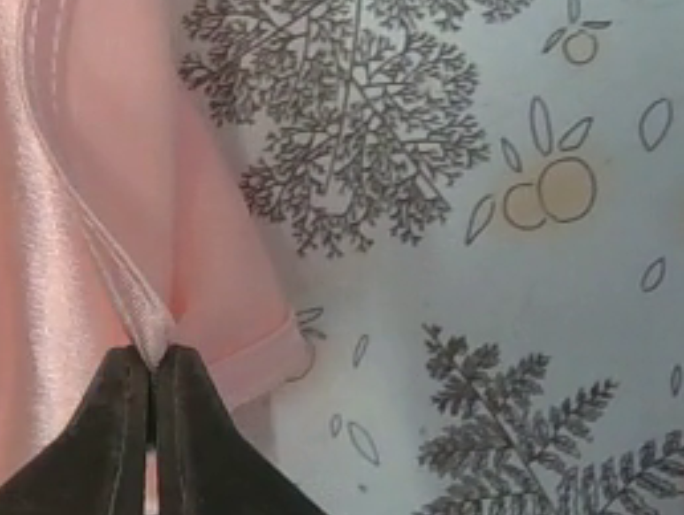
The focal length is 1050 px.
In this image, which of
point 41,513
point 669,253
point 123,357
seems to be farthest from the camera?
point 669,253

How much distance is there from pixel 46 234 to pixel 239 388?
0.048m

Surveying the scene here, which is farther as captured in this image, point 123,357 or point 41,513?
point 123,357

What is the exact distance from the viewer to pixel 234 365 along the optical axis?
0.198 meters

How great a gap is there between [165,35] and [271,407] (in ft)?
0.250

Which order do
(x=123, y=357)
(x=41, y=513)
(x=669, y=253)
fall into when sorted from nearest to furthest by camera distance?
1. (x=41, y=513)
2. (x=123, y=357)
3. (x=669, y=253)

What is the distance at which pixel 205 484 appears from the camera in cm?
9.3

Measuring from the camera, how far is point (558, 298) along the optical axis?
193 mm

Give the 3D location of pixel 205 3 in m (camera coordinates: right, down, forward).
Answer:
(-0.027, -0.050, 0.204)

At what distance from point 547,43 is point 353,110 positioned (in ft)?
0.118

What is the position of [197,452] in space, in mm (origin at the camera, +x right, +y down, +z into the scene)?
(-14, 19, 100)

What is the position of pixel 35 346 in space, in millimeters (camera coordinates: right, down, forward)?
(-60, 18, 199)

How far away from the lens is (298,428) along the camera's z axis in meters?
0.207

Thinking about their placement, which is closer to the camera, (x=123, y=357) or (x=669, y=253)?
(x=123, y=357)

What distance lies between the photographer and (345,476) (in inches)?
8.11

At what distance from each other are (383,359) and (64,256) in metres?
0.063

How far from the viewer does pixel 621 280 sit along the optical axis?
0.190 m

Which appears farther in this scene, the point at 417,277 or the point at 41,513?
the point at 417,277

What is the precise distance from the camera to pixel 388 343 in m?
0.201

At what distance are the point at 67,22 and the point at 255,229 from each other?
0.054 m

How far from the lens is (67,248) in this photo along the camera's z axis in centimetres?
18.6

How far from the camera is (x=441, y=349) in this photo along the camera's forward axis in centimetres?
19.9

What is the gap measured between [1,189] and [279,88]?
2.29 inches
